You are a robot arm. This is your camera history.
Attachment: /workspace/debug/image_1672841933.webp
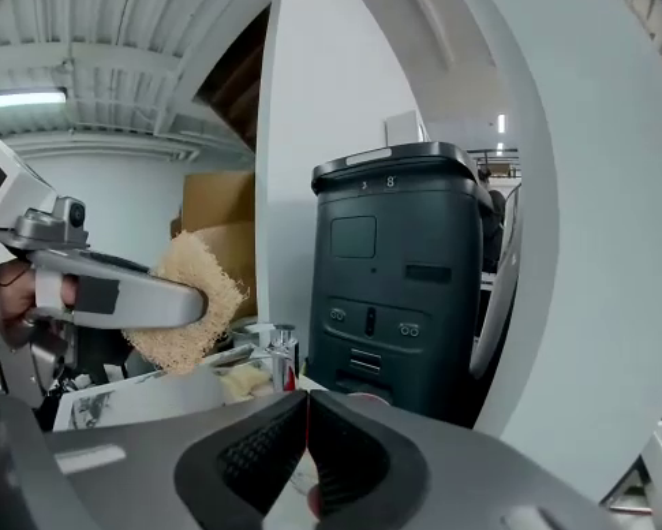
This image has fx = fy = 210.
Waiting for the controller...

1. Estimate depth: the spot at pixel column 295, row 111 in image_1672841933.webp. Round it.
Around 83 centimetres.
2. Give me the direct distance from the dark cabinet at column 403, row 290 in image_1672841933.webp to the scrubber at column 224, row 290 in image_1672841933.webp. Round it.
approx 49 centimetres
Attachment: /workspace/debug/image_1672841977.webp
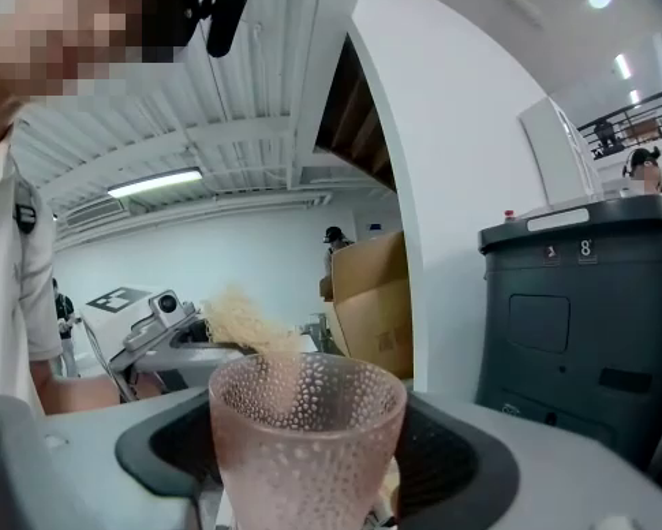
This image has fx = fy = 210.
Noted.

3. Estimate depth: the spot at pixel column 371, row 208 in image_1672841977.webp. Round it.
The camera is 372 centimetres from the spot at pixel column 371, row 208 in image_1672841977.webp.
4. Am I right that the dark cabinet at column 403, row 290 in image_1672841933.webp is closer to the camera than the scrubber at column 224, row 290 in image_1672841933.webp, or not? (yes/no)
No
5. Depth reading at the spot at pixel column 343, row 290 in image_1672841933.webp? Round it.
Depth: 64 centimetres.
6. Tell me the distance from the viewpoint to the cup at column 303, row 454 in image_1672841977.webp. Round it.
Around 5 centimetres.
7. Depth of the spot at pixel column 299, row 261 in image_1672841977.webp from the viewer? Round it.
Approximately 328 centimetres.
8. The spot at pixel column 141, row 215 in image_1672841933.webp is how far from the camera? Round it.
The camera is 215 centimetres from the spot at pixel column 141, row 215 in image_1672841933.webp.
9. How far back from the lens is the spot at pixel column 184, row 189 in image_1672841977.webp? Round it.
Somewhere near 273 centimetres.
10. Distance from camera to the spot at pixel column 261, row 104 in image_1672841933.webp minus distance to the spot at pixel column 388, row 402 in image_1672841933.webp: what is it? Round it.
Around 22 centimetres deeper.
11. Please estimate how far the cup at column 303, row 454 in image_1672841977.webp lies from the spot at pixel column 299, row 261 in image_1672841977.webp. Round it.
~326 centimetres
